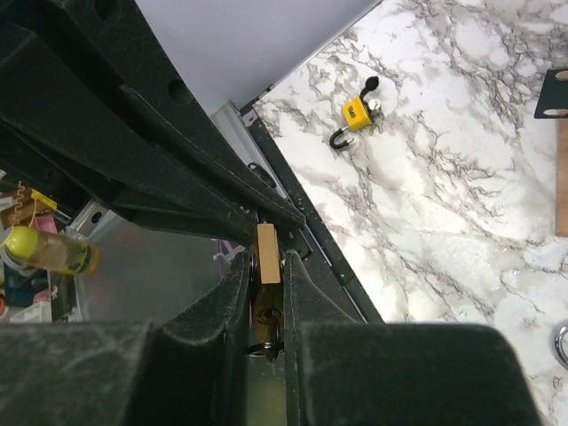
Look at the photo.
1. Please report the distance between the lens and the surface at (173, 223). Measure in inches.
6.4 inches or so.
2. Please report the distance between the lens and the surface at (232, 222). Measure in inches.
5.6 inches or so.
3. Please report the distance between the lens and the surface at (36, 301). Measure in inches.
70.8 inches or so.
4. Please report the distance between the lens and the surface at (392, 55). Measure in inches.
23.3 inches or so.
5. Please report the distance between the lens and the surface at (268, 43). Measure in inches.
26.2 inches or so.
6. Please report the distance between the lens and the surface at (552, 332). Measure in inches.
14.8 inches or so.
